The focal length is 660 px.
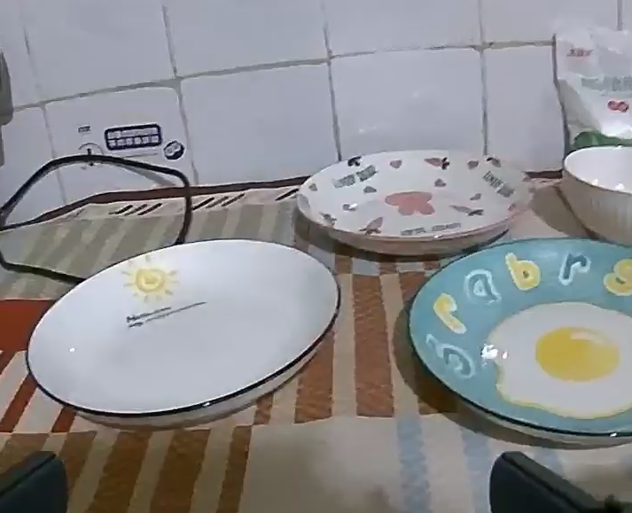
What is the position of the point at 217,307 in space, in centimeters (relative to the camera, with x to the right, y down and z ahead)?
(-6.8, 3.5, 45.8)

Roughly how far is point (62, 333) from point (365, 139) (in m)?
0.37

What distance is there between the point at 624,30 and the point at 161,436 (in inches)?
22.93

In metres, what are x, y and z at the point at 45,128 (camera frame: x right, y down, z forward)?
(-0.289, -0.143, 0.667)

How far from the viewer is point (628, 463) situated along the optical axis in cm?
29.2

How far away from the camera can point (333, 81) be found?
25.31 inches

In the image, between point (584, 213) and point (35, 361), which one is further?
point (584, 213)

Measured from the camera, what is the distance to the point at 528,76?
0.63m

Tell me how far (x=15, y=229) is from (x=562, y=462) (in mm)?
585

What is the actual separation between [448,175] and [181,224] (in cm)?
25.8

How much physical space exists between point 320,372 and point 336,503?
0.11 meters

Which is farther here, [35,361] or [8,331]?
[8,331]

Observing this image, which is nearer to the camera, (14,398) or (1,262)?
(14,398)

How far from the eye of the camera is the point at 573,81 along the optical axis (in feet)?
2.02

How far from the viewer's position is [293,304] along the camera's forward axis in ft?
1.44

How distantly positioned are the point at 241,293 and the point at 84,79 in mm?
335

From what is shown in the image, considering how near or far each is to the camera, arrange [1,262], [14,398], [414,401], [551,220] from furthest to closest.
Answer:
[1,262] > [551,220] > [14,398] > [414,401]

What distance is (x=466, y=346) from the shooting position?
0.39 metres

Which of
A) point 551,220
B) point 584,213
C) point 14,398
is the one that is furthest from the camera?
point 551,220

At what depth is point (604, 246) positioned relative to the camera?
430 millimetres

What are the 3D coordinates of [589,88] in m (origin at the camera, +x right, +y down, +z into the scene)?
(0.275, -0.171, 0.611)

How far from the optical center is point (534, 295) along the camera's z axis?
42.7cm

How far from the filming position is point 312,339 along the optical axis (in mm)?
393
